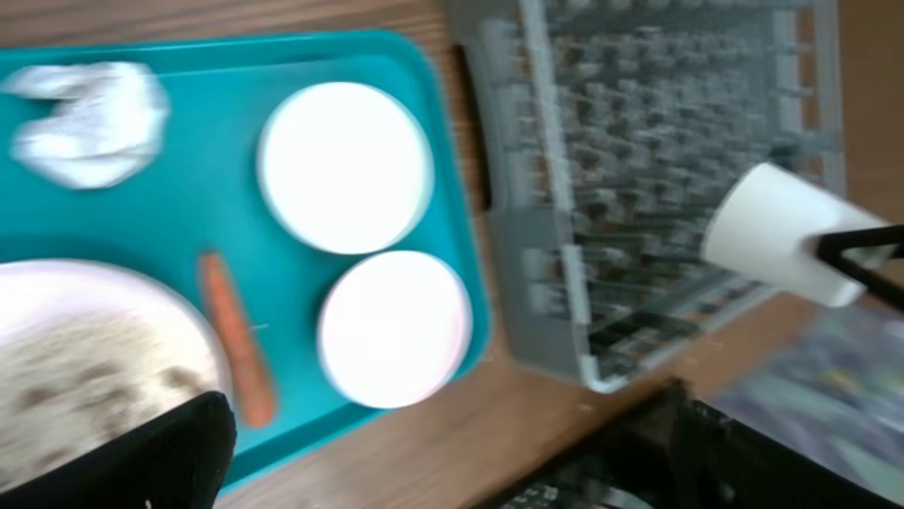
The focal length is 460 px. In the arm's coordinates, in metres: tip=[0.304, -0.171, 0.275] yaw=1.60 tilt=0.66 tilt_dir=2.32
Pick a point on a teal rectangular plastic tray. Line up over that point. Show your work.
Teal rectangular plastic tray: at (187, 207)
Going straight down, the gripper lands at: (262, 287)
Gap right in the picture ≈ -0.048 m
Gap up in the picture ≈ 0.056 m
Picture right, in the arm's axes = (cos(yaw), sin(yaw)) = (cos(1.60), sin(1.60)) = (-0.029, 1.000)
Picture up, in the arm's axes = (-sin(yaw), cos(yaw)) = (-1.000, -0.029)
Move = gap right * picture right + gap up * picture up = -0.048 * (-0.029, 1.000) + 0.056 * (-1.000, -0.029) = (-0.055, -0.050) m
New position = tip + move = (0.304, -0.171) + (-0.055, -0.050) = (0.249, -0.221) m
Distance to move = sqrt((-0.055)^2 + (-0.050)^2) = 0.074 m
Lined up already (within 0.02 m)? 0.074 >= 0.02, so no
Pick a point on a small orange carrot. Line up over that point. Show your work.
Small orange carrot: at (223, 304)
Going straight down, the gripper lands at: (262, 287)
Gap right in the picture ≈ -0.027 m
Gap up in the picture ≈ -0.009 m
Picture right, in the arm's axes = (cos(yaw), sin(yaw)) = (cos(1.60), sin(1.60)) = (-0.029, 1.000)
Picture up, in the arm's axes = (-sin(yaw), cos(yaw)) = (-1.000, -0.029)
Move = gap right * picture right + gap up * picture up = -0.027 * (-0.029, 1.000) + (-0.009) * (-1.000, -0.029) = (0.010, -0.027) m
New position = tip + move = (0.304, -0.171) + (0.010, -0.027) = (0.314, -0.198) m
Distance to move = sqrt(0.010^2 + (-0.027)^2) = 0.029 m
Lined up already (within 0.02 m)? 0.029 >= 0.02, so no
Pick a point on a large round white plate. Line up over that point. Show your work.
Large round white plate: at (343, 157)
Going straight down, the gripper lands at: (262, 287)
Gap right in the picture ≈ 0.051 m
Gap up in the picture ≈ 0.094 m
Picture right, in the arm's axes = (cos(yaw), sin(yaw)) = (cos(1.60), sin(1.60)) = (-0.029, 1.000)
Picture up, in the arm's axes = (-sin(yaw), cos(yaw)) = (-1.000, -0.029)
Move = gap right * picture right + gap up * picture up = 0.051 * (-0.029, 1.000) + 0.094 * (-1.000, -0.029) = (-0.095, 0.048) m
New position = tip + move = (0.304, -0.171) + (-0.095, 0.048) = (0.209, -0.123) m
Distance to move = sqrt((-0.095)^2 + 0.048^2) = 0.106 m
Lined up already (within 0.02 m)? 0.106 >= 0.02, so no
